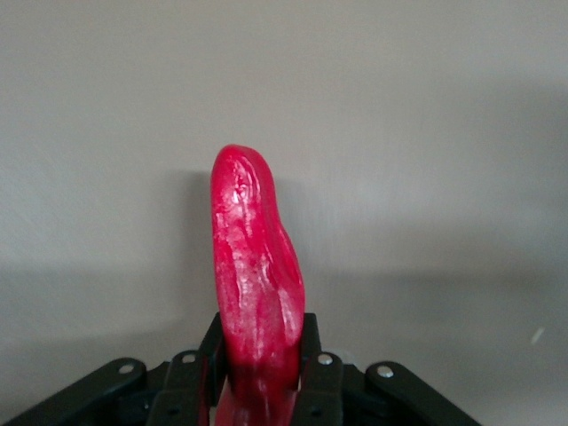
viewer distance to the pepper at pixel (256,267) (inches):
5
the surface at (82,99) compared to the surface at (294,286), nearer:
surface at (294,286)
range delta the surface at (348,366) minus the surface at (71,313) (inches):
-2
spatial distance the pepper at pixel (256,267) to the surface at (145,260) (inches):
3
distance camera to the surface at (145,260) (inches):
7
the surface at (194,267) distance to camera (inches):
7
